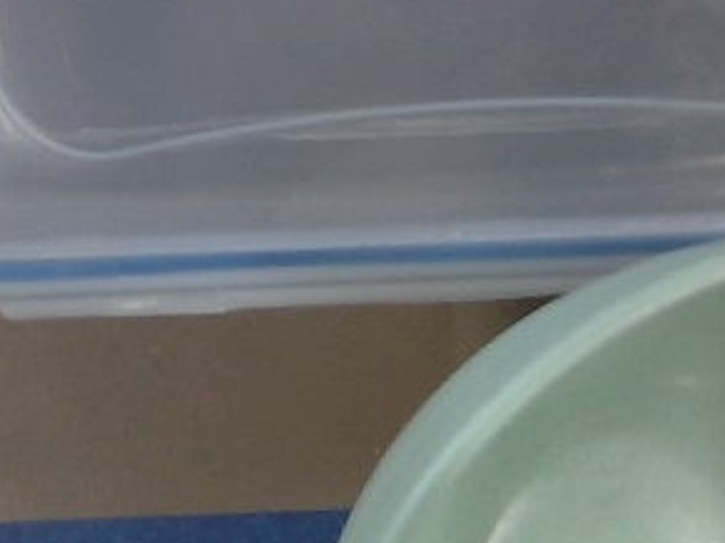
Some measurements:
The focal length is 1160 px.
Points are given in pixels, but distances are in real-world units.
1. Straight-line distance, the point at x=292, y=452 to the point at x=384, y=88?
3.2 inches
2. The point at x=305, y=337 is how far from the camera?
10.0 inches
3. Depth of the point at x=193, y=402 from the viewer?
9.9 inches
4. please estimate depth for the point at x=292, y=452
10.2 inches
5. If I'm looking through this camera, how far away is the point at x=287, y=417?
10.1 inches
